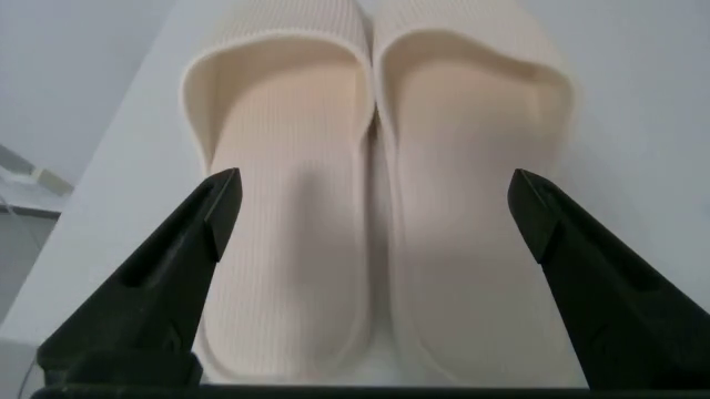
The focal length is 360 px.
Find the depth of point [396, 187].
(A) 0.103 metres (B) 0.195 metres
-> B
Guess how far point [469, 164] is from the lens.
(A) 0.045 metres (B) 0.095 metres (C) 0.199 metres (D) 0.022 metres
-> C
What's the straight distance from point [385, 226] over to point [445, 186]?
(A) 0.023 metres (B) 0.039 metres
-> B
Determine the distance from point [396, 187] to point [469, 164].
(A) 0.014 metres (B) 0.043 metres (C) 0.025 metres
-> B
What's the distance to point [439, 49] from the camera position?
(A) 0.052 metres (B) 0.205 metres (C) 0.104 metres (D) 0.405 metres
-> B
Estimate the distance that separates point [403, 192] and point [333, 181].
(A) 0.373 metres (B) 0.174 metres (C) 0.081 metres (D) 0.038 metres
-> D
